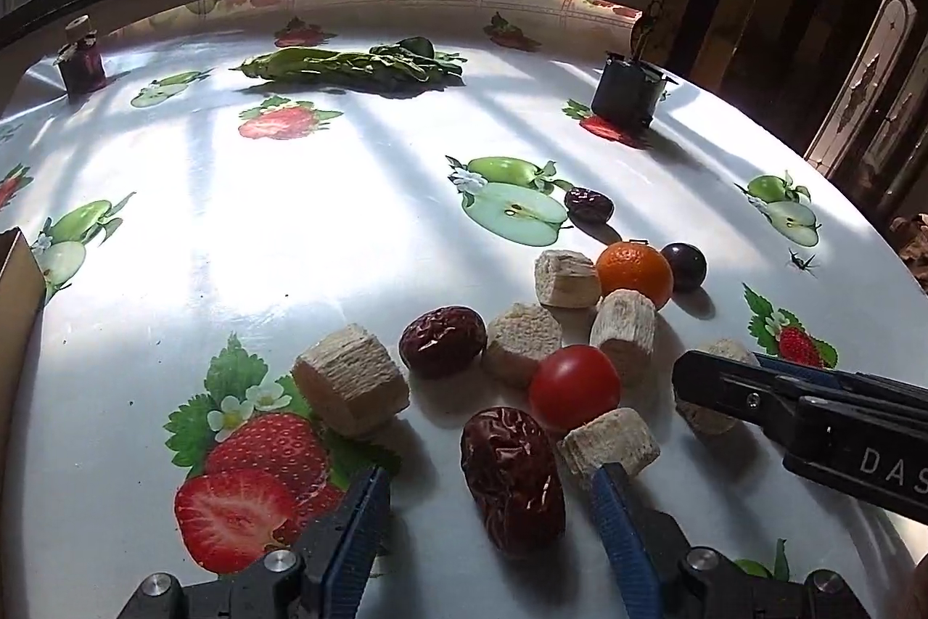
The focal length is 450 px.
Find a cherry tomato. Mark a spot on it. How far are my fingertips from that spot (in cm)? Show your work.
Where the fingertips would meet: at (490, 471), depth ≈ 13.1 cm
Cherry tomato: at (575, 387), depth ≈ 13.2 cm
Forward = object depth − fingertip depth = 13.2 − 13.1 = 0.1 cm
Right of the fingertips ≈ 2.5 cm
Down from the fingertips ≈ -2.5 cm
Distance = √(forward² + right² + down²) = √(0.1² + 2.5² + (-2.5)²) = 3.5 cm
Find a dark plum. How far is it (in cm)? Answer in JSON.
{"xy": [685, 264], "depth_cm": 20.5}
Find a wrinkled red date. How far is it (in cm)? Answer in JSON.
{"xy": [511, 480], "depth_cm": 11.1}
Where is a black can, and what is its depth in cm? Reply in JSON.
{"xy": [628, 90], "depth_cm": 32.4}
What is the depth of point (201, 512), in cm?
10.8
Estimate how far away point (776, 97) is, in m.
1.039
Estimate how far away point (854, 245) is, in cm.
28.1
